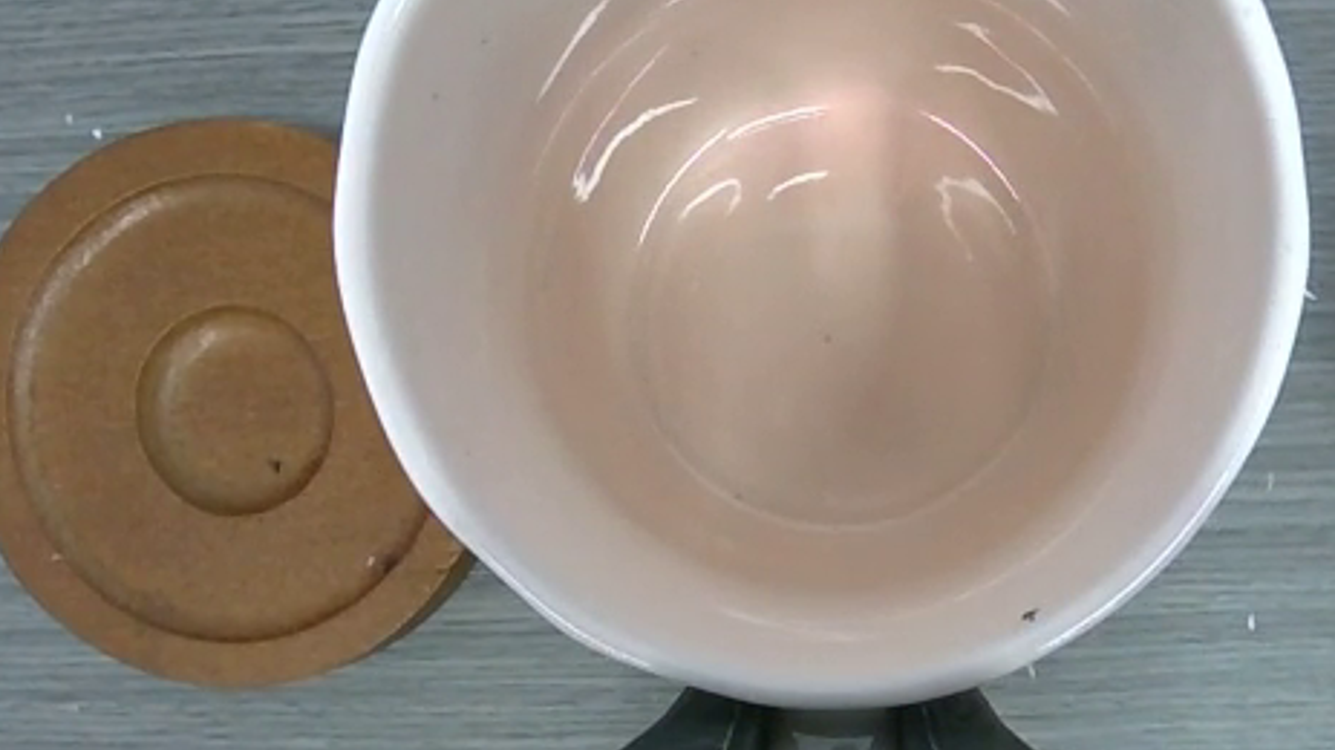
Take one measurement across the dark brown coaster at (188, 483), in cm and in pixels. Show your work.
True size ≈ 10.6 cm
Opposite edges: (100, 154), (268, 681)
Size in pixels = √((268 - 100)² + (681 - 154)²) = 553 px
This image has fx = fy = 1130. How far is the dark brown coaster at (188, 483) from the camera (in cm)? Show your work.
Depth = focal length × true size / size in pixels = 1130 × 10.6 / 553 = 21.7 cm
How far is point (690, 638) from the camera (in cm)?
10.7
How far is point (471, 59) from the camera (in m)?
0.10
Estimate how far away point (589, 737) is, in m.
0.23
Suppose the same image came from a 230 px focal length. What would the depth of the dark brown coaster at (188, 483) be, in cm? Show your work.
Depth = focal length × true size / size in pixels = 230 × 10.6 / 553 = 4.4 cm
